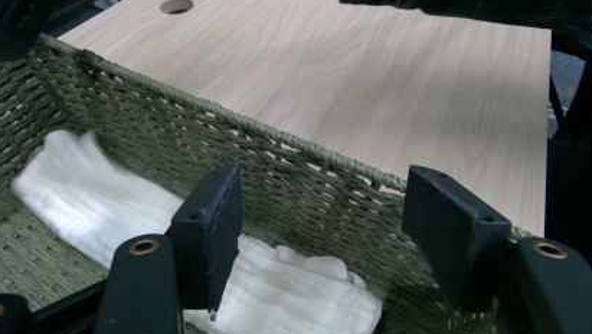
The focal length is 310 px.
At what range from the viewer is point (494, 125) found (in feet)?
1.119

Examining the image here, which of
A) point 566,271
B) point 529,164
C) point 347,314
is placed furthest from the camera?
point 529,164

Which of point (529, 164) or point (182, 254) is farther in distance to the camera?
point (529, 164)

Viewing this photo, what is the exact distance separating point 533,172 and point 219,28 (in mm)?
417

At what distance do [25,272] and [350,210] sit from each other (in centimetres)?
25.1

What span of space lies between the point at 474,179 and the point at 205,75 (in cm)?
31.7

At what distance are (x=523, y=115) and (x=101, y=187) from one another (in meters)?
0.437

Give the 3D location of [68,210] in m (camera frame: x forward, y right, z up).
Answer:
(0.248, -0.182, -0.035)

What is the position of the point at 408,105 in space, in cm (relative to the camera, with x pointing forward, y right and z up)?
(35.6, 12.8, 7.0)

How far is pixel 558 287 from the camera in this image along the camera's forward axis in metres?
0.054

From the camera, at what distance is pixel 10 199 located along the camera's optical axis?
0.272 metres

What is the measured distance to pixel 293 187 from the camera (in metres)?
0.194

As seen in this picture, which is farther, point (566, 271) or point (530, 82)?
point (530, 82)

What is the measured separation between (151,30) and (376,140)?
0.341 m

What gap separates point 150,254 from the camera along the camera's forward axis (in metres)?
0.063

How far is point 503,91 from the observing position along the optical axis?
1.230 feet

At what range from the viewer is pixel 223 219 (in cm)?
8.1

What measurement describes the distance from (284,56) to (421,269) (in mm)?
310

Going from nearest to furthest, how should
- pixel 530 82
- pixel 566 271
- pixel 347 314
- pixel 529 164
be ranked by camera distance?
pixel 566 271, pixel 347 314, pixel 529 164, pixel 530 82

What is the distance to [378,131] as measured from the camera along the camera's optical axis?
33.1cm

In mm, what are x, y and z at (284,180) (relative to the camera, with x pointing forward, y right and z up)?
(192, -7, -8)

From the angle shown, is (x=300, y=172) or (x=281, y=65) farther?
(x=281, y=65)

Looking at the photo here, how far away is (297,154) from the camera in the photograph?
16.9 centimetres
